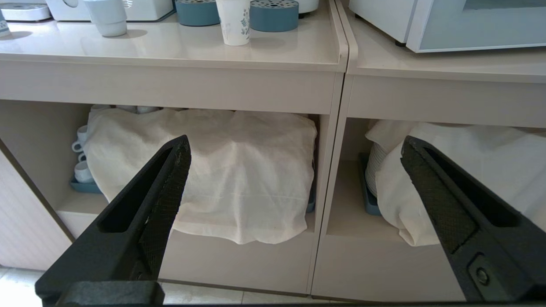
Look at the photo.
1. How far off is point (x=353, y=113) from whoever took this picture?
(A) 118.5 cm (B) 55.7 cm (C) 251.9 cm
B
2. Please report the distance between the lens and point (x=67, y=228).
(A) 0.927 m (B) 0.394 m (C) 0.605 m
A
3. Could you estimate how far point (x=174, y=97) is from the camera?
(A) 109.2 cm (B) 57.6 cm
B
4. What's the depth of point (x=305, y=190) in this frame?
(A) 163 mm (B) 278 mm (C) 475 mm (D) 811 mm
D
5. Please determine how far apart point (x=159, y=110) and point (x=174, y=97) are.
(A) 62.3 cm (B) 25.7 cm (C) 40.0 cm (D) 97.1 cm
C
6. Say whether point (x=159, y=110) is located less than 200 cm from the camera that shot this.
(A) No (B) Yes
B
